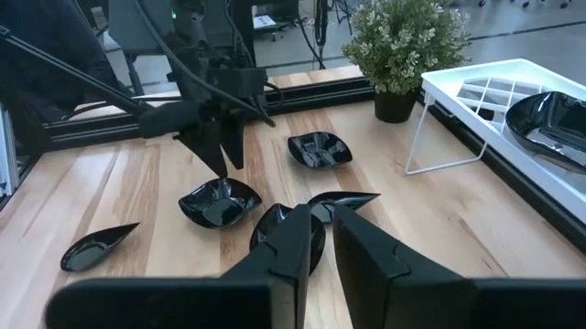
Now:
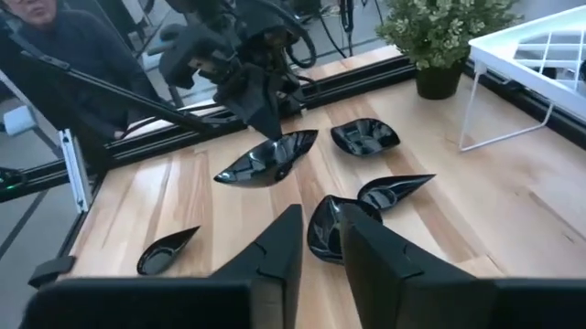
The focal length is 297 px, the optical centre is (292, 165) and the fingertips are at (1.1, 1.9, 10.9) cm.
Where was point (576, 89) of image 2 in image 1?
[502, 132]
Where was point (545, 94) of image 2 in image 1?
[478, 132]
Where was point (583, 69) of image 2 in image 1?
[508, 115]
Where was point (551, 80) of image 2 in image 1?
[484, 121]
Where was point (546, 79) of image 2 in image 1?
[479, 119]
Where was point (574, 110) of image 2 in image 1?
[499, 150]
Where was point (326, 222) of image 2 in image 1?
[271, 230]
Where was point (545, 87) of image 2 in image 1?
[478, 126]
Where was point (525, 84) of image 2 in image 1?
[462, 120]
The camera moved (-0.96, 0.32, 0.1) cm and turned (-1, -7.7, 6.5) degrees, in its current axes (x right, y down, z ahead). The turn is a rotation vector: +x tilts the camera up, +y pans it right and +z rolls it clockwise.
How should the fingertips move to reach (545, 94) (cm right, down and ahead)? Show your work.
In image 1: (478, 132)
Lens distortion: small, but the shift is too small to rely on once the turn is undone
Depth by eye ≈ 24.8 cm
Right of the camera ≈ 21.4 cm
Down from the camera ≈ -6.0 cm
From the fingertips = (right, down, depth) - fingertips = (21.4, -6.0, 24.8) - (1.1, 1.9, 10.9) = (20.3, -7.9, 13.9) cm
Would the fingertips close on that exact spot? no
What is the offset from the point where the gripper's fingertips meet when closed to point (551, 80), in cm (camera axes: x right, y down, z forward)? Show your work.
In image 1: (484, 121)
Lens distortion: small, but the shift is too small to rely on once the turn is undone
Depth by eye ≈ 24.1 cm
Right of the camera ≈ 21.4 cm
Down from the camera ≈ -7.0 cm
From the fingertips = (right, down, depth) - fingertips = (21.4, -7.0, 24.1) - (1.1, 1.9, 10.9) = (20.3, -8.9, 13.2) cm
Would the fingertips close on that exact spot? no
